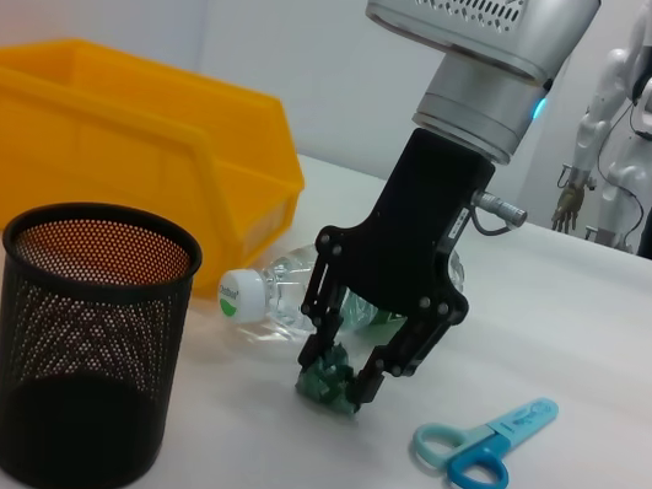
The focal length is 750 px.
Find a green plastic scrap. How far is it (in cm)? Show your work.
Location: (322, 383)
Edge pixels: (315, 362), (355, 412)
Size in the image = sqrt((355 - 315)**2 + (412 - 362)**2) = 64 px
Physical size ~ 3.5 cm
Distance = focal length * physical size / size in the image = 750 * 3.5 / 64 = 41.0 cm
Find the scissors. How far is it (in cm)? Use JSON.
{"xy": [480, 446], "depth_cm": 40.3}
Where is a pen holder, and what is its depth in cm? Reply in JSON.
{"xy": [96, 359], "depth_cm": 30.5}
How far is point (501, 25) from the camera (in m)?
0.33
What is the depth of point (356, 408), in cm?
41.6
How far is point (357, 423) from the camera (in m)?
0.41
